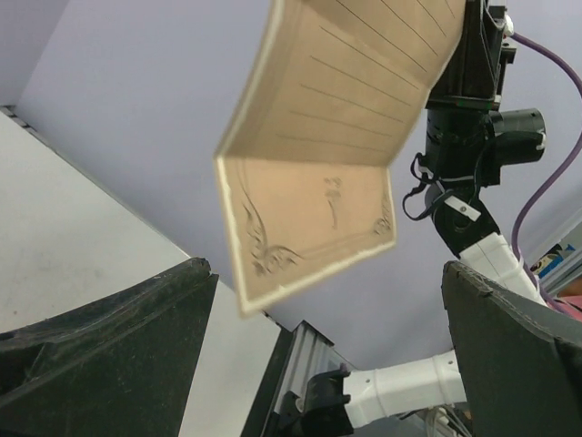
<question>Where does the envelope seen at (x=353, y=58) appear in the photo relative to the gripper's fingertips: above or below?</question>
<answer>above</answer>
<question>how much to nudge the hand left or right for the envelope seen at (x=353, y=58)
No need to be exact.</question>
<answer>0.01m right</answer>
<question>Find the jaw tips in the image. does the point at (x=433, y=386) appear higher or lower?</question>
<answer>lower</answer>
